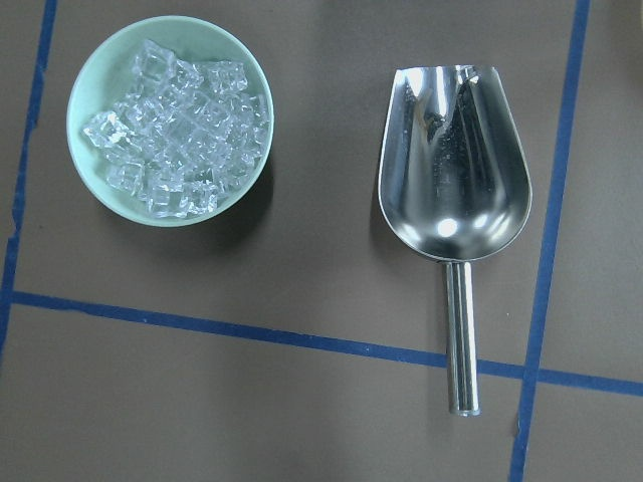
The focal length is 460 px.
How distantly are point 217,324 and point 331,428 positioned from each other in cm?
11.5

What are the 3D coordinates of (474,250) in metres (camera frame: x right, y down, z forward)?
(0.098, 0.007, 0.300)

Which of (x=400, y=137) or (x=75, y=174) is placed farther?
(x=75, y=174)

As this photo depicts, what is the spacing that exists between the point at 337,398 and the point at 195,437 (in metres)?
0.112

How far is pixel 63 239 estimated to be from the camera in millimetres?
359

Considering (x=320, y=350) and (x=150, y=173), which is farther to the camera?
(x=320, y=350)

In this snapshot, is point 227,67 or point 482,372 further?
point 482,372

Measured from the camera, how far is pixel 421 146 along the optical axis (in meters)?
0.322

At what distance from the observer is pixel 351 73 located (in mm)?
349

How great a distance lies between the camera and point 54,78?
0.361 metres

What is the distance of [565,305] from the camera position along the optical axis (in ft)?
1.109

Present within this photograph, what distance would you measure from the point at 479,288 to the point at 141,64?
0.287m

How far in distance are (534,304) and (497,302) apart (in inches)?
1.05

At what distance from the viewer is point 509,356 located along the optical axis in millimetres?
340

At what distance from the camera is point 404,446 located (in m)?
0.343

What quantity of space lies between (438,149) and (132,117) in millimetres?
213

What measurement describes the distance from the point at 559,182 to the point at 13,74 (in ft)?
1.396

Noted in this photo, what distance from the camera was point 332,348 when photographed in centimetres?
34.7

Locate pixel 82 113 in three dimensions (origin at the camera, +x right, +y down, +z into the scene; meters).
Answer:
(-0.160, -0.084, 0.309)

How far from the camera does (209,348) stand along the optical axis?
35.2 cm

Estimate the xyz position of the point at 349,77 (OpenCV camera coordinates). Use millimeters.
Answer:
(20, -122, 349)
